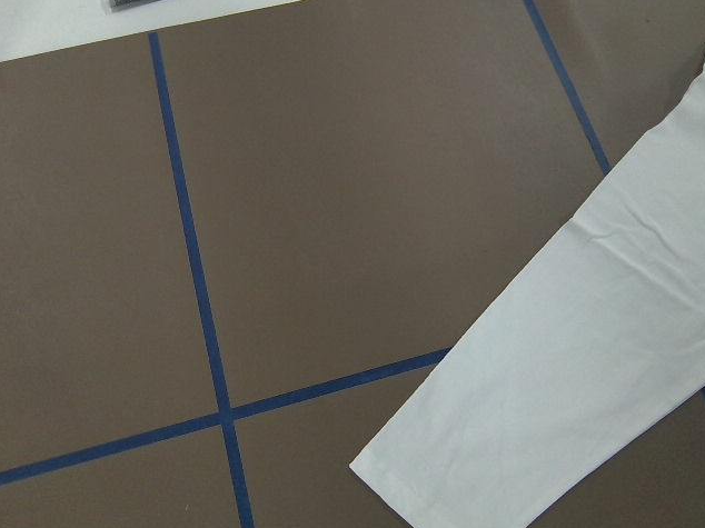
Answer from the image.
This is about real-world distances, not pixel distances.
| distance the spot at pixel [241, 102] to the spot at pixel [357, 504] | 38.6 centimeters |
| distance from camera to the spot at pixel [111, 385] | 43.3 centimeters |
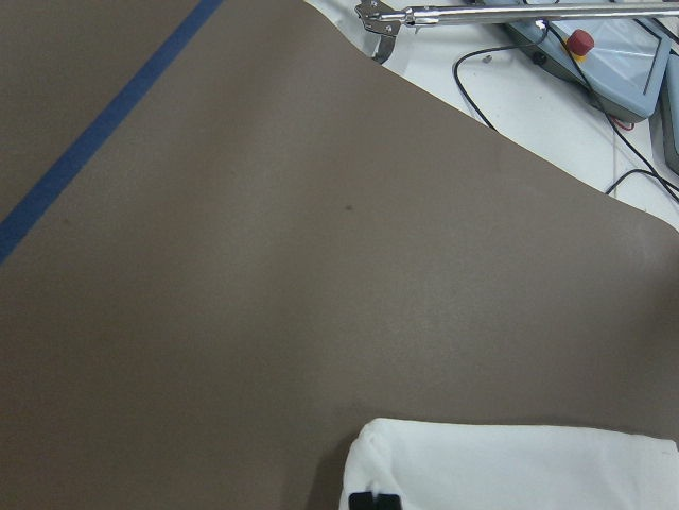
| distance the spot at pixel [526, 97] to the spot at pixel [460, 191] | 32.7 centimeters |
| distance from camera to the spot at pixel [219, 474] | 18.1 centimeters |
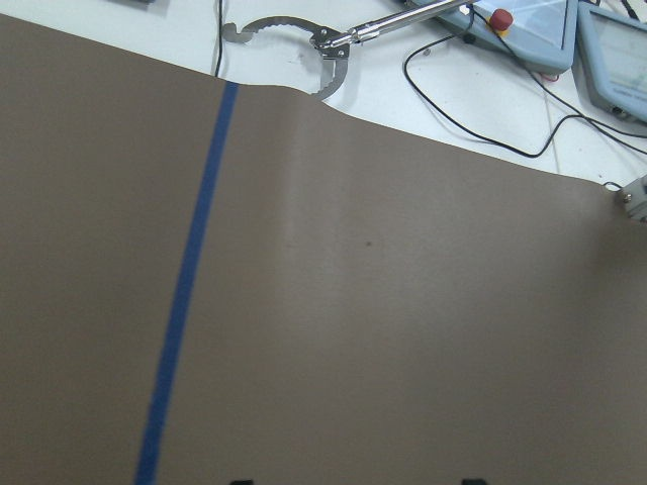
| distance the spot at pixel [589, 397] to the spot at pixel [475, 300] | 10.7 centimeters |
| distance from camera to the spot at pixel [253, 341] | 29.0 centimeters |
